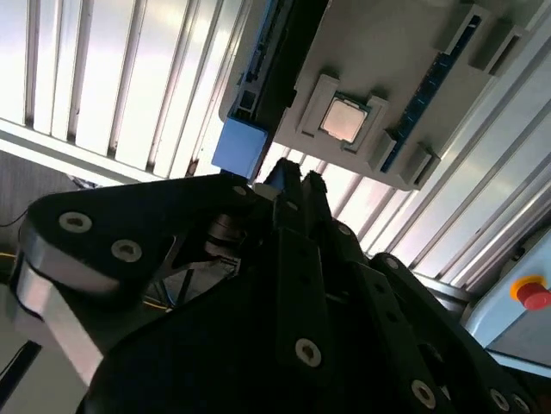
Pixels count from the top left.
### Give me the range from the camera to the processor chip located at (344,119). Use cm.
Depth: 30.0 centimeters.

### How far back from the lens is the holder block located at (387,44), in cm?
It's about 27.5 centimeters away.

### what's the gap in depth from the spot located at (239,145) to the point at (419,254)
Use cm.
The gap is 23.9 centimeters.

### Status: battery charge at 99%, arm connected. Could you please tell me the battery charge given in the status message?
The battery charge is 99%.

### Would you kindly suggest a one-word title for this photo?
Robotics

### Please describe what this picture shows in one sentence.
A black robot gripper is seen above a slatted metal surface with a grey fixture holding electronic parts, and a red and yellow button is off to the right.

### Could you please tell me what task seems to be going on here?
A robot gripper seems to be working with computer parts held in a fixture.

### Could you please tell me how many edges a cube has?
A cube has 12 edges.

